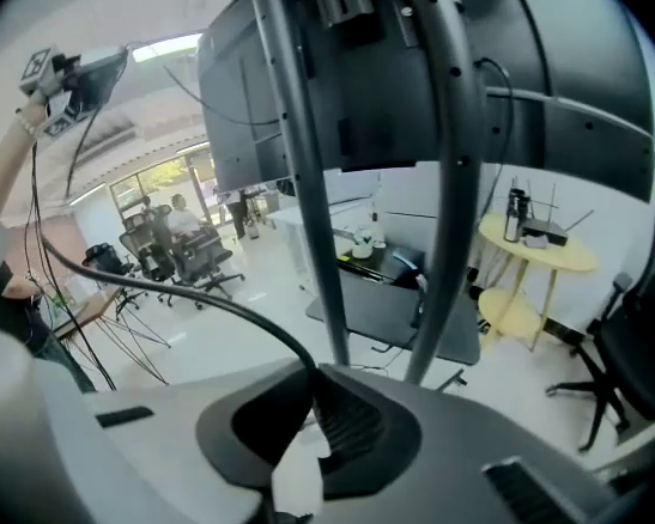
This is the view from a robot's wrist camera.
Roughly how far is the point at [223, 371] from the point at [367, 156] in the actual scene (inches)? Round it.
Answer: About 57 inches.
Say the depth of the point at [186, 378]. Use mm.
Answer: About 974 millimetres.
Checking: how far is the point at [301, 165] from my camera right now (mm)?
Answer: About 249 millimetres.
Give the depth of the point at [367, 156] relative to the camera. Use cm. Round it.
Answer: About 28 centimetres.
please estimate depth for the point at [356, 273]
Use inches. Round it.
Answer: About 40 inches.
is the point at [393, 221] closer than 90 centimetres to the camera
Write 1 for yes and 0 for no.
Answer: 0
